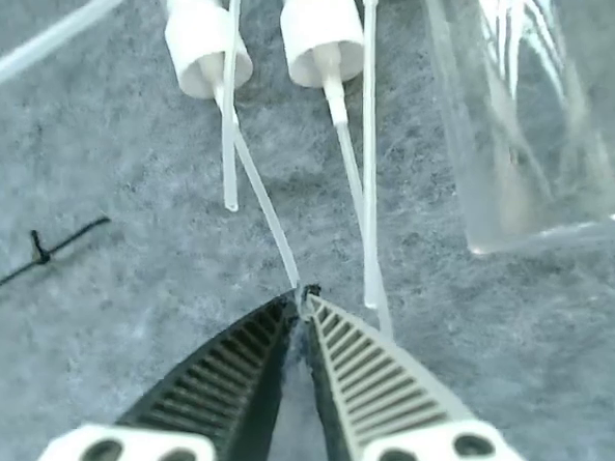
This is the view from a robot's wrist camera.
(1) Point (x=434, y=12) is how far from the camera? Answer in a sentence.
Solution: The distance between the lens and point (x=434, y=12) is 13.0 centimetres.
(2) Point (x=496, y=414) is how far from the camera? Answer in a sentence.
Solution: The distance between the lens and point (x=496, y=414) is 12.2 centimetres.
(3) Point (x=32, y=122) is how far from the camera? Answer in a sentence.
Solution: The distance between the lens and point (x=32, y=122) is 18.2 centimetres.
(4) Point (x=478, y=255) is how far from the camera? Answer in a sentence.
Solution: The distance between the lens and point (x=478, y=255) is 12.4 centimetres.
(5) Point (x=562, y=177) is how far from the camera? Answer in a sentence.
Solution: The distance between the lens and point (x=562, y=177) is 11.8 centimetres.
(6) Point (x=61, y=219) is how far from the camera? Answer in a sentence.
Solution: The distance between the lens and point (x=61, y=219) is 17.6 centimetres.
